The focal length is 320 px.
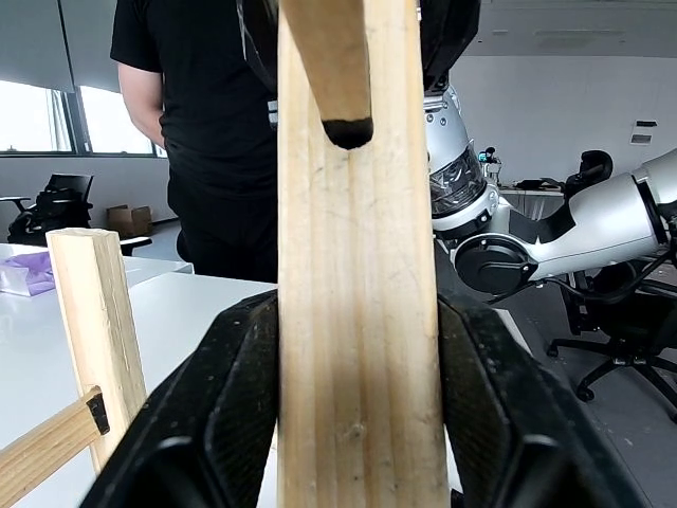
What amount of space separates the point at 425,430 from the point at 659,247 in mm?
302

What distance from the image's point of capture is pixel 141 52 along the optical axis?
75.5 centimetres

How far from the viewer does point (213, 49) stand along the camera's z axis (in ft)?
2.381

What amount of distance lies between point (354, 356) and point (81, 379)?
0.204 m

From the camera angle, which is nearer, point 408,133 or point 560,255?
point 408,133

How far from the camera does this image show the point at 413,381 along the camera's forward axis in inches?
3.00

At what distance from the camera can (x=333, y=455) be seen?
7.6cm

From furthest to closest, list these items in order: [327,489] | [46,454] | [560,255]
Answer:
[560,255] > [46,454] > [327,489]

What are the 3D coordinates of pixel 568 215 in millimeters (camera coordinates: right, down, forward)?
(195, -53, 288)

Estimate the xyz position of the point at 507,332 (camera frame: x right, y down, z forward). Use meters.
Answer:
(0.032, 0.012, 0.065)

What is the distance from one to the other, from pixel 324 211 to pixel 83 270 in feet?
0.556

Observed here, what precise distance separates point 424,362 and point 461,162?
9.62 inches

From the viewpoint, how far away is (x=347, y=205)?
81 mm

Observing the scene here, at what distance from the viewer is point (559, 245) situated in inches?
11.44

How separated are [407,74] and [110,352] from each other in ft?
0.685

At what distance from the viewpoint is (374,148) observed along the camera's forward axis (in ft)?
0.266

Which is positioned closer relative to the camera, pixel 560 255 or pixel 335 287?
pixel 335 287

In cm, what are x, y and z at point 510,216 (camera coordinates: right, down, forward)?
(15.3, -5.6, 30.8)

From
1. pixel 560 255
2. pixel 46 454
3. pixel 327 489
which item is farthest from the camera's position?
pixel 560 255

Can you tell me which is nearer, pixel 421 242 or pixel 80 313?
pixel 421 242

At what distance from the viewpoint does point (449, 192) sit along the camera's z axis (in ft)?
0.936

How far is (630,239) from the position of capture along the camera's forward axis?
10.32 inches

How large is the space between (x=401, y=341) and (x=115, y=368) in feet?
0.628
